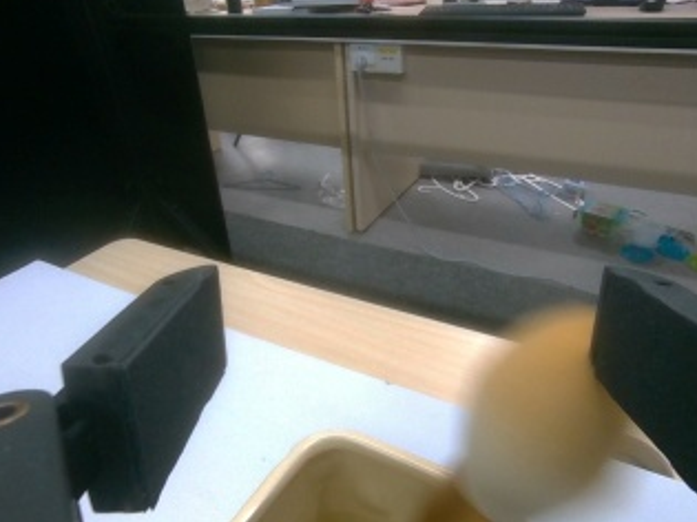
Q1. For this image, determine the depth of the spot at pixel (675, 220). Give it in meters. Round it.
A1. Close to 1.65 m.

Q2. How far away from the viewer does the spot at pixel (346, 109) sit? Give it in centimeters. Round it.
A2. Around 150 cm.

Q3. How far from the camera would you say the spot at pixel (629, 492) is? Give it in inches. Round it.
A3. The spot at pixel (629, 492) sits about 10 in away.

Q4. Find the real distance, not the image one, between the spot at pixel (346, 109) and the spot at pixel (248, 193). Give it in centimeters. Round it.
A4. Estimated: 78 cm.

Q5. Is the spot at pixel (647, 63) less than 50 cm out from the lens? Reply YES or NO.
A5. NO

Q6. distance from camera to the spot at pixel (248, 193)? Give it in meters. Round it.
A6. Estimated at 2.13 m.

